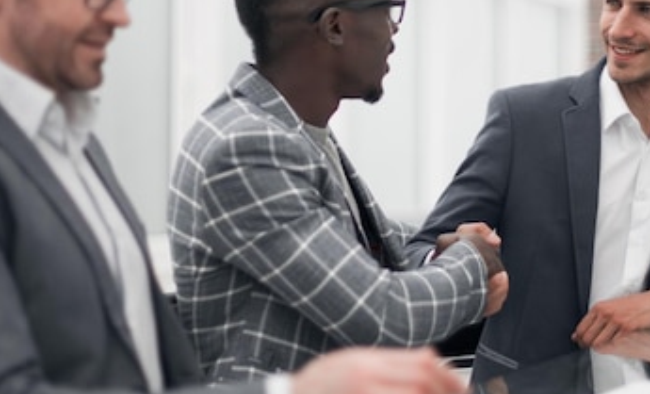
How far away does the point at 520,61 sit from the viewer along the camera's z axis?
27.3 ft

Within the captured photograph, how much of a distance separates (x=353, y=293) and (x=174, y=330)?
1.00ft

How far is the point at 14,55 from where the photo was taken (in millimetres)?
1408

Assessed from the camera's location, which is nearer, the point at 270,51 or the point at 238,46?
the point at 270,51

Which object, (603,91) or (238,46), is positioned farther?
(238,46)

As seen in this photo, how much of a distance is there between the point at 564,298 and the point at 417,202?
4.70 metres

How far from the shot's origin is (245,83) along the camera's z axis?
6.60 ft

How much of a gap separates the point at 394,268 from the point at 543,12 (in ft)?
21.1

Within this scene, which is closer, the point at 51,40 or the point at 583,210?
the point at 51,40

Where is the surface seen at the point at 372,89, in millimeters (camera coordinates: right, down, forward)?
(72, -165, 2170)

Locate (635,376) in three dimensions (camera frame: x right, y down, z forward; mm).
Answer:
(391, 225, 1780)

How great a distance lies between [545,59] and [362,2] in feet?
21.7

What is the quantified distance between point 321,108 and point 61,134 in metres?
0.72

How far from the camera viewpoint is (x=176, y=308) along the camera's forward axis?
6.36 feet

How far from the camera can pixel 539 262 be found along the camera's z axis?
8.81ft

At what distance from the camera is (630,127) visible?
2752mm

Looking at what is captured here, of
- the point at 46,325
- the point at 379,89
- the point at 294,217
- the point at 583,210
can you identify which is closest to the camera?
the point at 46,325

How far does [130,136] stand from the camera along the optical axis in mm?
4983

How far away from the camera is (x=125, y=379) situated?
1393mm

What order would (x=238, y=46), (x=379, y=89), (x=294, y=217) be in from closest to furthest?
(x=294, y=217) < (x=379, y=89) < (x=238, y=46)

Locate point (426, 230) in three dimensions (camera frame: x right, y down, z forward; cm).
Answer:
(19, 6, 266)

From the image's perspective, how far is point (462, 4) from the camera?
7697 mm

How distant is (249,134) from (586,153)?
3.47 ft
